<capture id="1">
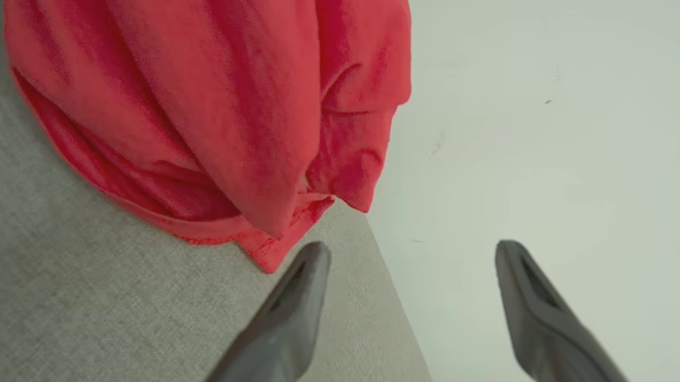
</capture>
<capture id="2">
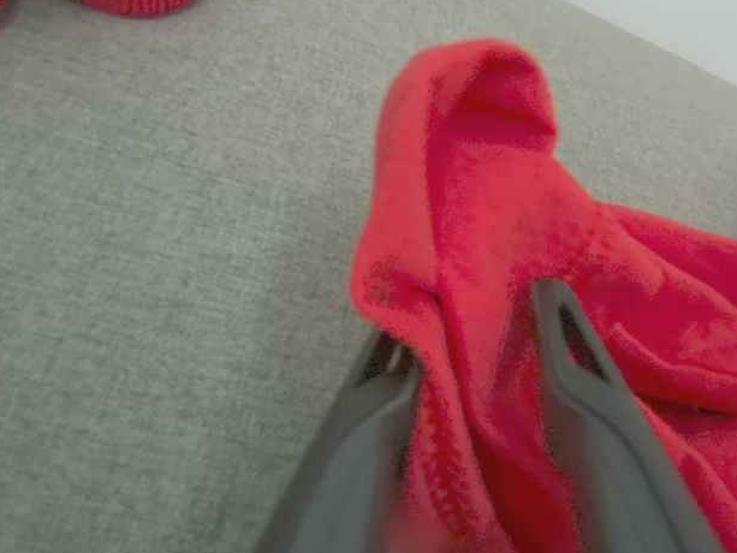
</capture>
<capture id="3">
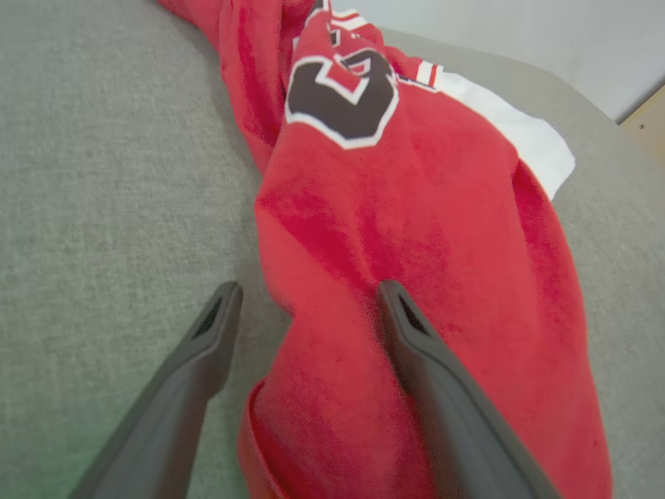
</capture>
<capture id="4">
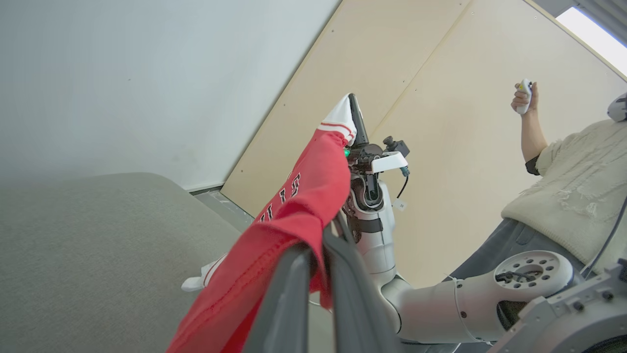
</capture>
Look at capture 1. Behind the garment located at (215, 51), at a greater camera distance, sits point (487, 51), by 38.4 centimeters.
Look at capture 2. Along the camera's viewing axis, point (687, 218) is 19.3 centimeters out.
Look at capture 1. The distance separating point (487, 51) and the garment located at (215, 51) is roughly 46.5 centimeters.
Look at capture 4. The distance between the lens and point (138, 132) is 73.4 centimeters.
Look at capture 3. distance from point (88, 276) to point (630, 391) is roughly 22.9 centimeters
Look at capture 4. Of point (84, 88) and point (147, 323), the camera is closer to point (147, 323).
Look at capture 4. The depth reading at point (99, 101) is 58.0 centimeters.
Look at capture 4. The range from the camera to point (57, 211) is 42.0 centimeters.
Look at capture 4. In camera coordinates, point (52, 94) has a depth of 48.3 centimeters.
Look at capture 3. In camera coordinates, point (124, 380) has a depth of 8.4 centimeters.
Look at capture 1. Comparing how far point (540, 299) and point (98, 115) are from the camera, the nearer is point (540, 299).
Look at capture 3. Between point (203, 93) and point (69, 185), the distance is 8.3 centimeters.
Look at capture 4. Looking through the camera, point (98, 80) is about 55.1 centimeters away.
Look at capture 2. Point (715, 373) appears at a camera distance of 12.4 centimeters.
